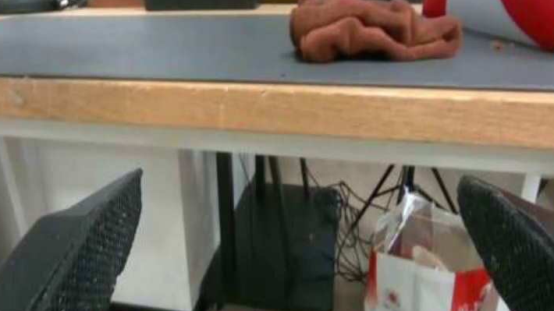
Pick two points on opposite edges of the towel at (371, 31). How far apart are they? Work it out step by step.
Real size ≈ 13.2 cm
Edges: (290, 19), (459, 45)
Apparent size = √((459 − 290)² + (45 − 19)²) = 171 px
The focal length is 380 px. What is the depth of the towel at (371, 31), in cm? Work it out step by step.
Depth = focal length × real size ÷ apparent size = 380 × 13.2 ÷ 171 = 29.3 cm
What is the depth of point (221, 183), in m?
1.17
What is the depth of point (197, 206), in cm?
117.6
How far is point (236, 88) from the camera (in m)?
0.24
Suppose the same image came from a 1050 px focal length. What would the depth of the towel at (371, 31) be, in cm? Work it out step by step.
Depth = focal length × real size ÷ apparent size = 1050 × 13.2 ÷ 171 = 81.1 cm
